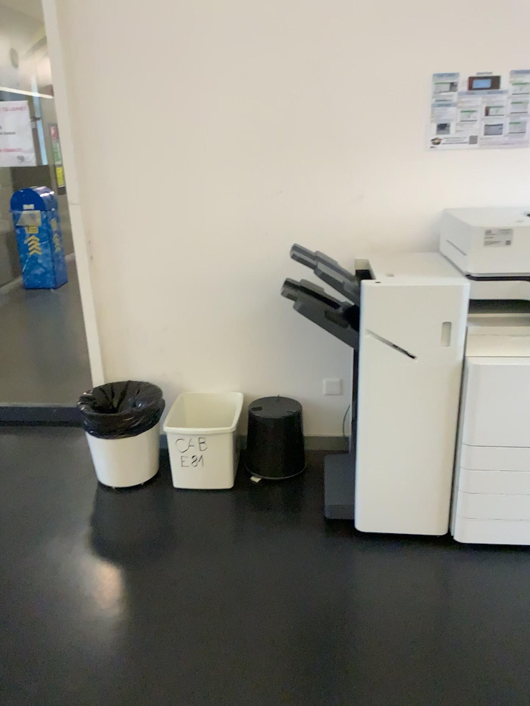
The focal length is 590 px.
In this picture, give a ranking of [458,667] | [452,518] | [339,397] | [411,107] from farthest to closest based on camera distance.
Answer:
[339,397] → [411,107] → [452,518] → [458,667]

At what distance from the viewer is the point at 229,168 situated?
254 cm

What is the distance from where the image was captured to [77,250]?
8.79ft

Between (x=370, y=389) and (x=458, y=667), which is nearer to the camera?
(x=458, y=667)

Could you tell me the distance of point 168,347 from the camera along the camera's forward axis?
2.85 meters

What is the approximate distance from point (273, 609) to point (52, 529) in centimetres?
100

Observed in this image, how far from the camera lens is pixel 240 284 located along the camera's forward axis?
107 inches

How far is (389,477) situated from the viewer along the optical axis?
217cm

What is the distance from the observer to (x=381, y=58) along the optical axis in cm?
235

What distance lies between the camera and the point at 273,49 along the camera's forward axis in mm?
2369

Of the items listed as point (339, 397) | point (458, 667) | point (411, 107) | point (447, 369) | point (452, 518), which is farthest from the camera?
point (339, 397)

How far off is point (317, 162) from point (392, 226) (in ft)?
1.40

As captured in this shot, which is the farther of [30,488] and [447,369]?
[30,488]

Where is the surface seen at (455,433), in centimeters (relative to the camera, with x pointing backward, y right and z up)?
(-208, 68, -31)

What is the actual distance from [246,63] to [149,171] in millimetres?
602

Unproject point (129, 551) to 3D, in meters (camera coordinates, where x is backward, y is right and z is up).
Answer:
(-2.22, -0.51, -0.78)

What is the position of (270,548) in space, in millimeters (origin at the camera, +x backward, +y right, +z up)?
(-2217, 25, -769)

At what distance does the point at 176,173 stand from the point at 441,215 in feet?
3.72

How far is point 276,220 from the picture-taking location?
2.60m

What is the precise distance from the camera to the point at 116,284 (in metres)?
2.75

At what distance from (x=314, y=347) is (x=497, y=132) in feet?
3.94

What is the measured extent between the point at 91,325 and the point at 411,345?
5.16 ft

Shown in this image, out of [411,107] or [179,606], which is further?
[411,107]
